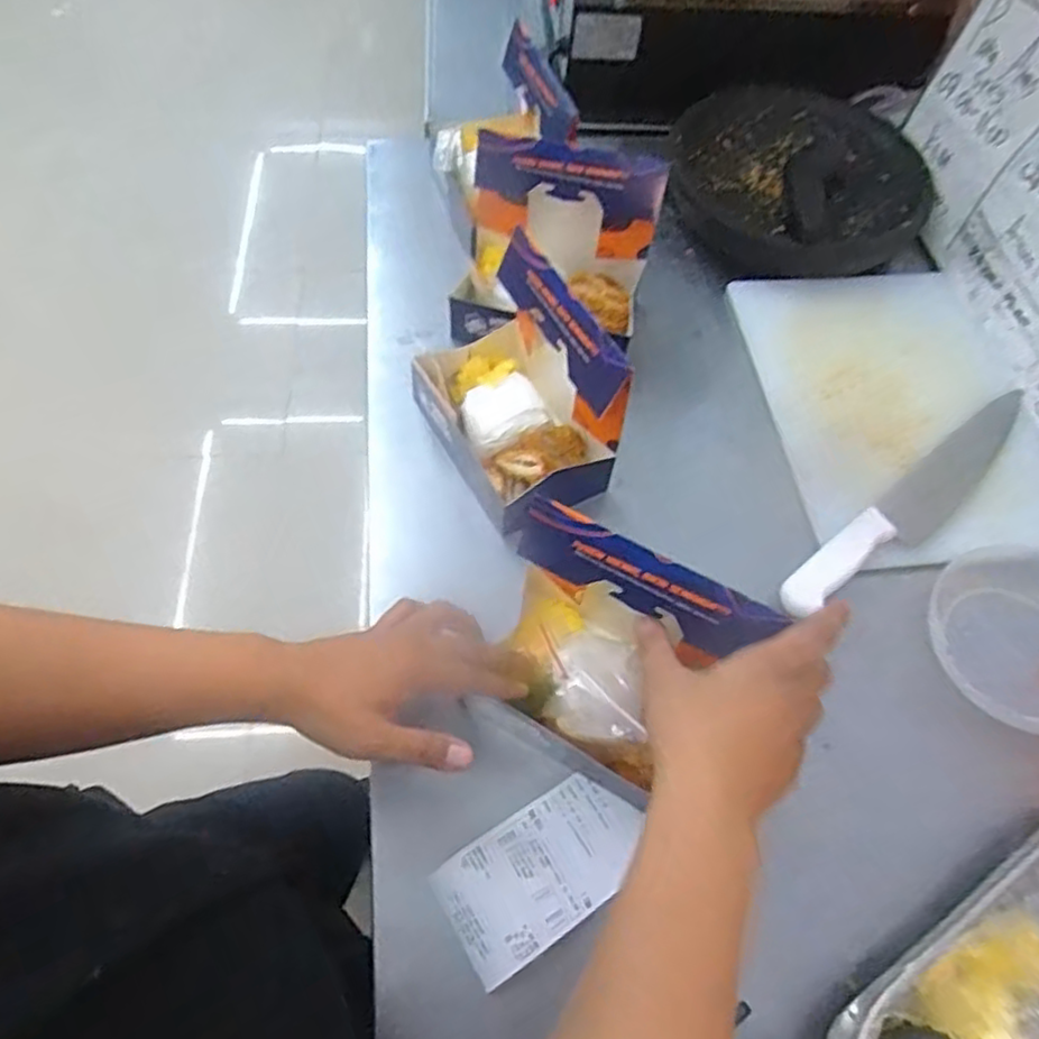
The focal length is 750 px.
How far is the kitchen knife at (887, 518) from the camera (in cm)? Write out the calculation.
Edge pixels: (782, 608), (1022, 397)
Physical size across the view ≈ 27.6 cm
Apparent size = √((1022 - 782)² + (608 - 397)²) = 320 px
Depth = focal length · physical size / apparent size = 750 · 27.6 / 320 = 64.7 cm
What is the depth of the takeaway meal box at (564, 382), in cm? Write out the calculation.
Edge pixels: (522, 233), (504, 536)
Physical size across the view ≈ 24.8 cm
Apparent size = √((522 - 504)² + (536 - 233)²) = 304 px
Depth = focal length · physical size / apparent size = 750 · 24.8 / 304 = 61.2 cm
